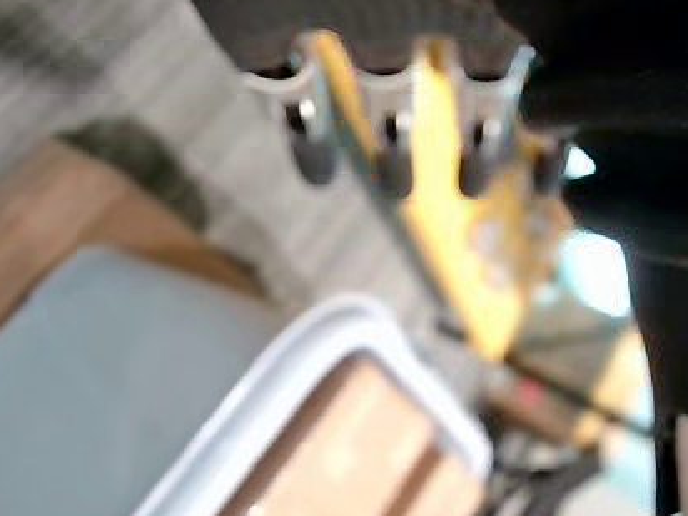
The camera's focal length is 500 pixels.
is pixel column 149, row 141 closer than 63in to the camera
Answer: Yes
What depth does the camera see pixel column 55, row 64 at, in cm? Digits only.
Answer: 58.8
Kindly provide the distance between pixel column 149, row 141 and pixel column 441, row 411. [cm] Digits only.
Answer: 49.5
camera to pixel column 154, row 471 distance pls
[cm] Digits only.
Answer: 27.8
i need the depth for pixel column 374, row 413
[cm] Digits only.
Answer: 31.4
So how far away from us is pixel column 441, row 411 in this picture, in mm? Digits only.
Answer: 408
